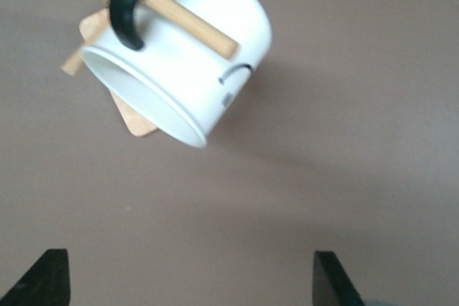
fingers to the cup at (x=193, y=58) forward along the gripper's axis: 2.8 in
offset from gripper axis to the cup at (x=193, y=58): left 0.1 in, up 3.5 in
